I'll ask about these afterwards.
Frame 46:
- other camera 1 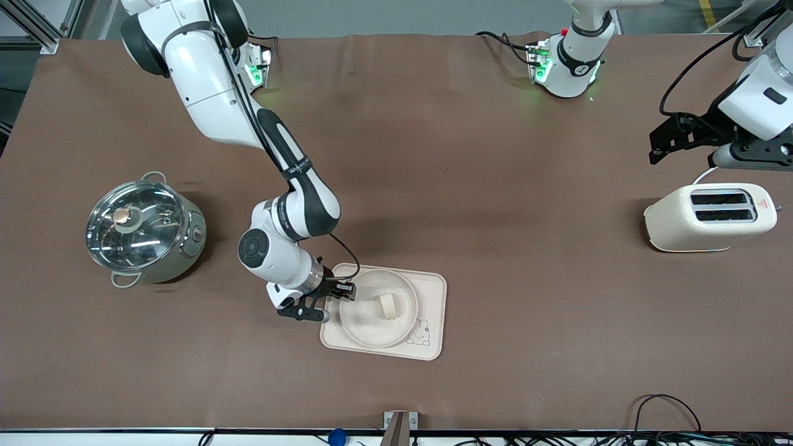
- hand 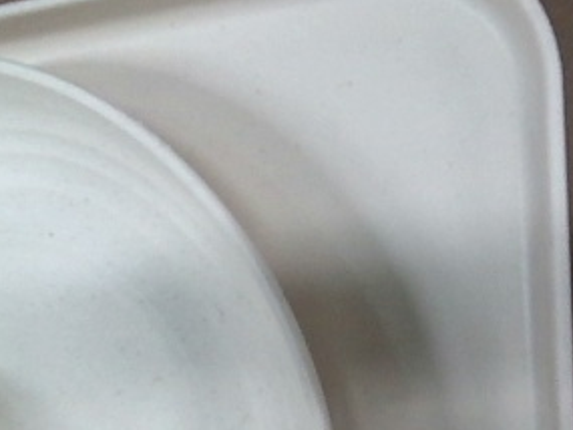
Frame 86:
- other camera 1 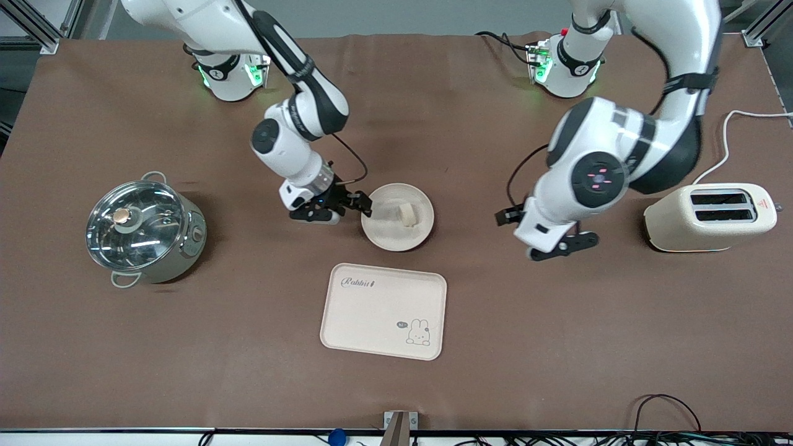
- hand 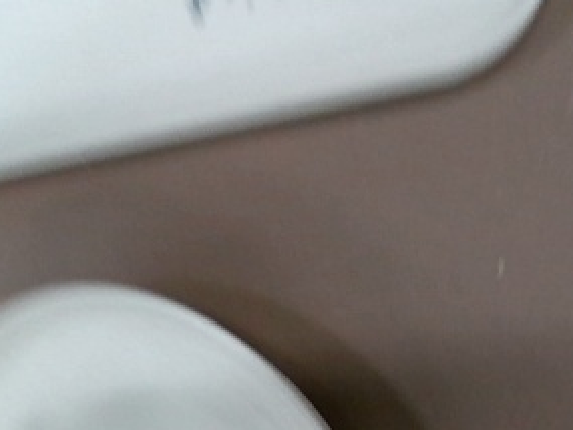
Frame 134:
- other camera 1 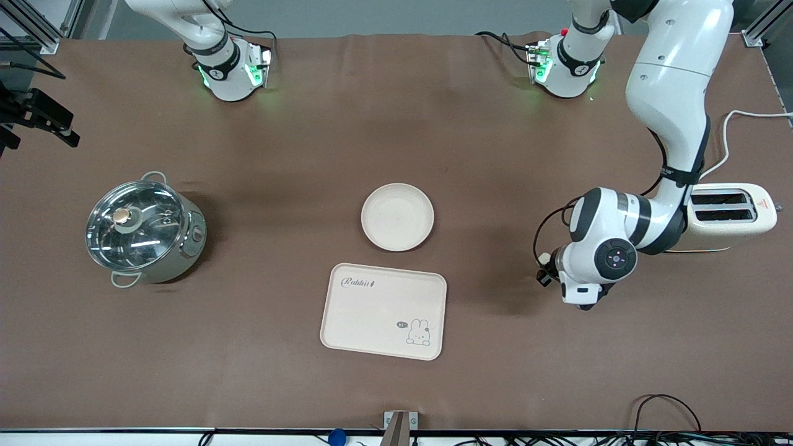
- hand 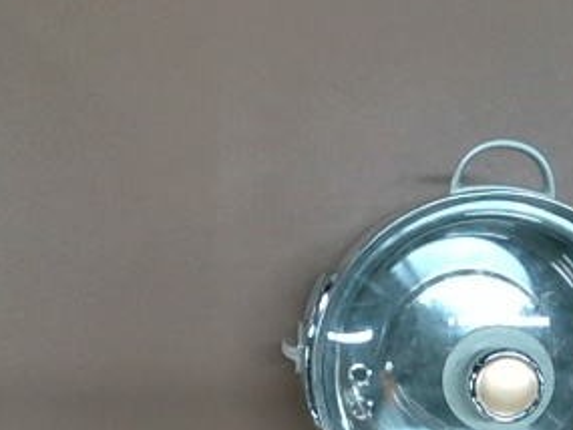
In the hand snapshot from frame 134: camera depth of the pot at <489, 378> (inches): 18
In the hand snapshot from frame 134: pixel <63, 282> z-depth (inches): 26
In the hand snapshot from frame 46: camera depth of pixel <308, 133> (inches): 7
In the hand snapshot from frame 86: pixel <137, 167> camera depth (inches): 11
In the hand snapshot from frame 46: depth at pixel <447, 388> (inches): 6
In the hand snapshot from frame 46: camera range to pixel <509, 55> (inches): 6
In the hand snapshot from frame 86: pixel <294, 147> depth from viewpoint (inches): 9
